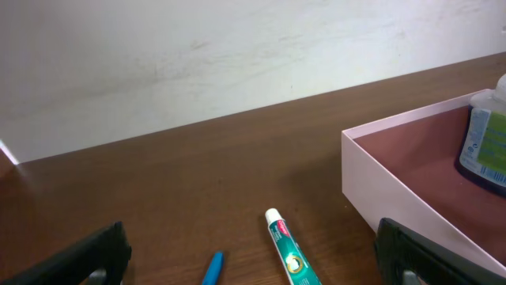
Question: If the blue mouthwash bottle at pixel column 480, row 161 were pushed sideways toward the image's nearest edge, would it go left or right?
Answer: Right.

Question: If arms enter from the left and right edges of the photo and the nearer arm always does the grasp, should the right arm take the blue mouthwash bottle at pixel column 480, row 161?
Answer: Yes.

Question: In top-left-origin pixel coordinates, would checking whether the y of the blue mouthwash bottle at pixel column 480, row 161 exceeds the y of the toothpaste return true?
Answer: No.

